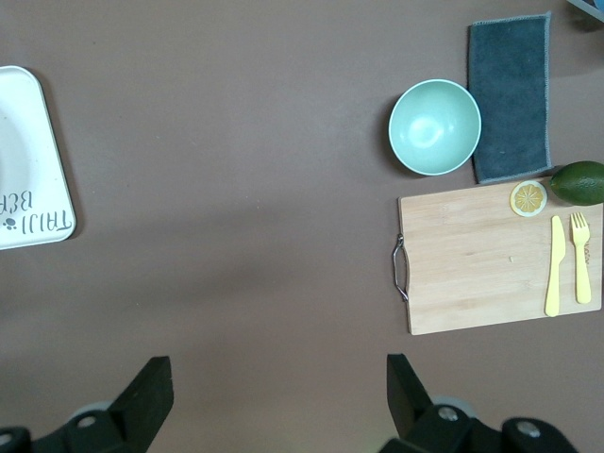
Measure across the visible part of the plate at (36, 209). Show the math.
Real span ≈ 25.0 cm
Edge pixels: (37, 81), (37, 243)
Span in pixels = 243 - 81 = 162 px
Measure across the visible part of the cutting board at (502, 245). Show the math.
Real span ≈ 23.6 cm
Edge pixels: (494, 185), (513, 321)
Span in pixels = √((513 - 494)² + (321 - 185)²) = 137 px
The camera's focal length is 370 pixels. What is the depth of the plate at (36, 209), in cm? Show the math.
Distance from the camera = focal length · real span / span in pixels = 370 · 25.0 / 162 = 57.1 cm
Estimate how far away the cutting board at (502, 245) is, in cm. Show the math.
Distance from the camera = focal length · real span / span in pixels = 370 · 23.6 / 137 = 63.7 cm
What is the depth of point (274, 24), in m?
0.54
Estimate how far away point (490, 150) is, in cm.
57.5
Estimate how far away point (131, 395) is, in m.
0.12
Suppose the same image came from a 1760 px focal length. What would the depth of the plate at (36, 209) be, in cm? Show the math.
Distance from the camera = focal length · real span / span in pixels = 1760 · 25.0 / 162 = 271.6 cm
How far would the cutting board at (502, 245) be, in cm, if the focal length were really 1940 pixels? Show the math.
Distance from the camera = focal length · real span / span in pixels = 1940 · 23.6 / 137 = 334.2 cm
